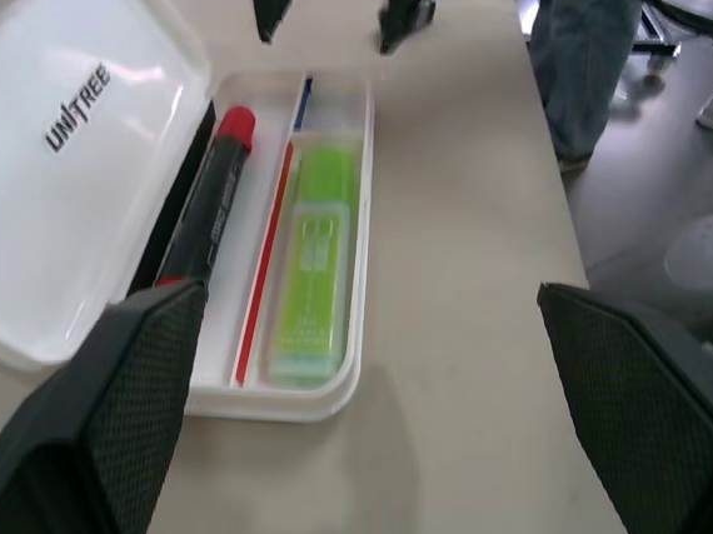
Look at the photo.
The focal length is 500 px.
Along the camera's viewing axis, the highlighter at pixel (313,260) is 0.196 m out.
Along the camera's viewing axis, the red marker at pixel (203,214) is 0.207 m out.
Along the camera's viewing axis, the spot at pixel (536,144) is 0.255 m out.
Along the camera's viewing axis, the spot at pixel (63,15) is 0.184 m out.
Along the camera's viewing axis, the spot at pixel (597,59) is 1.051 m out.
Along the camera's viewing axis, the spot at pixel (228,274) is 0.199 m out.
